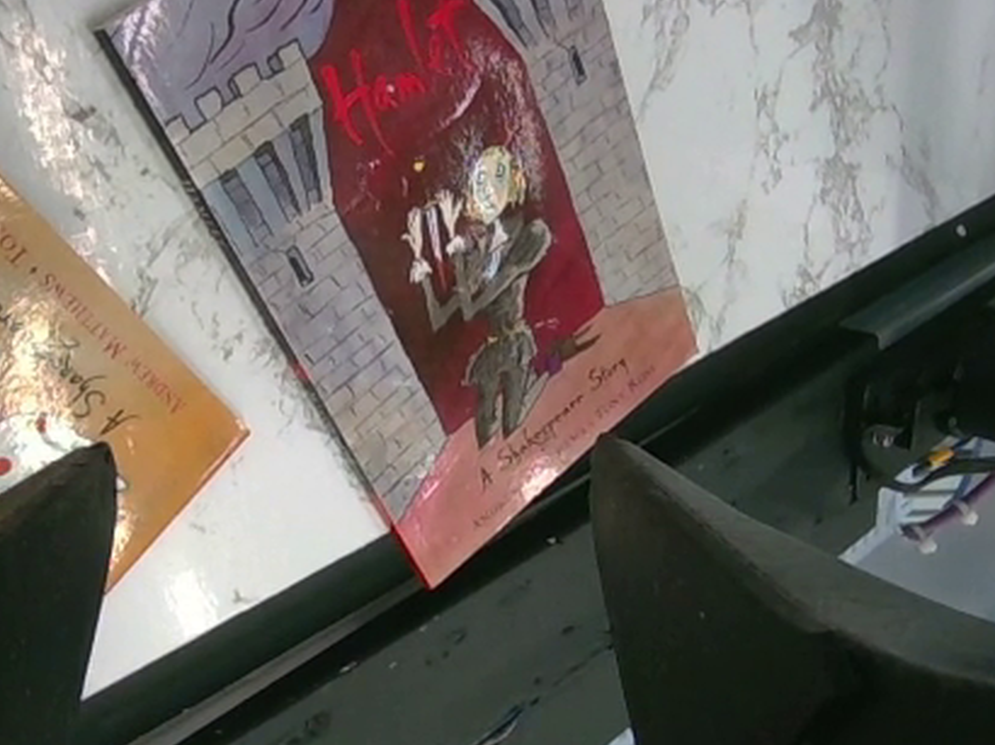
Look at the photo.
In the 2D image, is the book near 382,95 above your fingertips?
yes
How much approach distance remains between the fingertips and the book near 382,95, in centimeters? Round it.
12 cm
